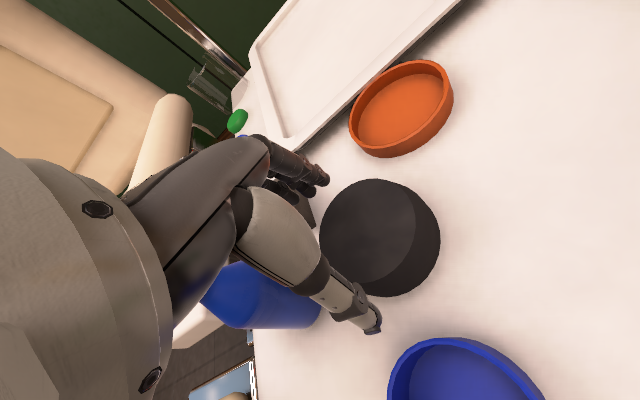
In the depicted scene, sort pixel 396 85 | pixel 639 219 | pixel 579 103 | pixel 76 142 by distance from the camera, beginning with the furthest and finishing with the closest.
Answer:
pixel 76 142 → pixel 396 85 → pixel 579 103 → pixel 639 219

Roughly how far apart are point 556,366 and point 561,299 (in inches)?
1.36

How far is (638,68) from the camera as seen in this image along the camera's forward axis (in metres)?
0.152

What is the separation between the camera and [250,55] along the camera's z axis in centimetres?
58.6

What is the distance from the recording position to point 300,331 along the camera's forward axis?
0.765ft

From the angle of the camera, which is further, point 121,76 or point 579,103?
point 121,76

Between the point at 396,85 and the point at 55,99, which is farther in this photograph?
the point at 55,99

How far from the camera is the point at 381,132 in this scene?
0.852 ft

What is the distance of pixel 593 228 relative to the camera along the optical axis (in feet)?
0.453

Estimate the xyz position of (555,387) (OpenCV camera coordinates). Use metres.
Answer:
(0.121, 0.096, 0.125)

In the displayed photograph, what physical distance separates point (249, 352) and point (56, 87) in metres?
1.366

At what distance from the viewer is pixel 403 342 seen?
6.91 inches

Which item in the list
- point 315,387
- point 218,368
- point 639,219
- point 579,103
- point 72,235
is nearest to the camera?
point 72,235

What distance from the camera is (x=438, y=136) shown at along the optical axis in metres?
0.220

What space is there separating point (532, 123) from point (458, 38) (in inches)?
5.15

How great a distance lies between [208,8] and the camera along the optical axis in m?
1.789

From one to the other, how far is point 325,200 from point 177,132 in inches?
21.82

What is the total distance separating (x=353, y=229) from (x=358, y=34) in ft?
1.021

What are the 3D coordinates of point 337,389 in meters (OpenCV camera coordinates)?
(0.014, 0.149, 0.192)

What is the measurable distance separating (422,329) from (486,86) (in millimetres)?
206

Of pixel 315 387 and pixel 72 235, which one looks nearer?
pixel 72 235

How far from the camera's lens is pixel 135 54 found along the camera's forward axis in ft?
6.123

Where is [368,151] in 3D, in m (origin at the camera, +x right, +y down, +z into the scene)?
(0.050, -0.050, 0.252)
